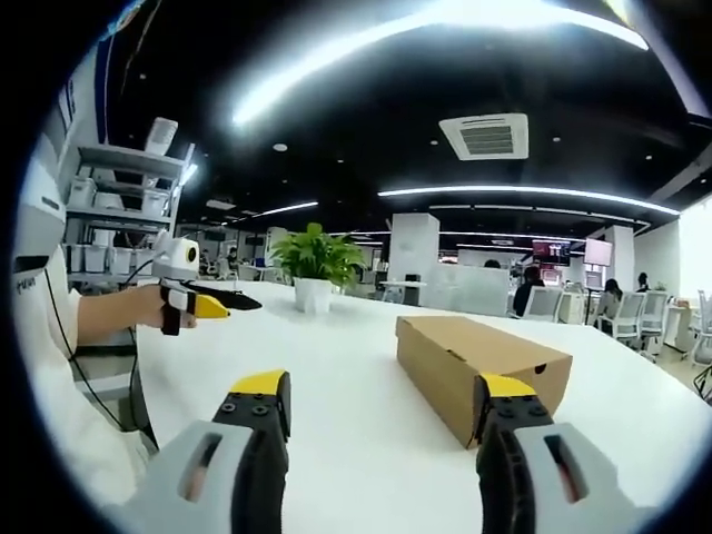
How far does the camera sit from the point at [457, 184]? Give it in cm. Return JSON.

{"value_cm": 363.7}

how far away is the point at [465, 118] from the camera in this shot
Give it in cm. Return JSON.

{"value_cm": 184.0}

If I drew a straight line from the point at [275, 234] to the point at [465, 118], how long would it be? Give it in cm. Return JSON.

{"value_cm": 479.5}

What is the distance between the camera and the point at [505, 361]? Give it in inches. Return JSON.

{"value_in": 8.4}

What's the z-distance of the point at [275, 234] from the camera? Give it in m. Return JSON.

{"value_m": 5.257}

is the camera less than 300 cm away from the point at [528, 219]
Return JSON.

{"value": false}

